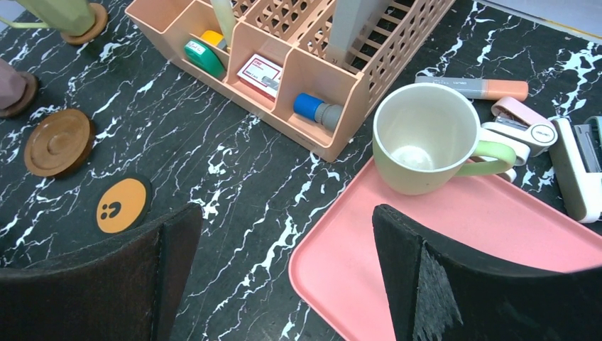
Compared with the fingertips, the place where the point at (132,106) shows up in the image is higher.
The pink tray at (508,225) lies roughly 262mm from the fingertips.
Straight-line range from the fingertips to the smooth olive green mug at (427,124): 209mm.
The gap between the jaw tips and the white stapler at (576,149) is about 305mm.
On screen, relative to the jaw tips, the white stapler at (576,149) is higher.
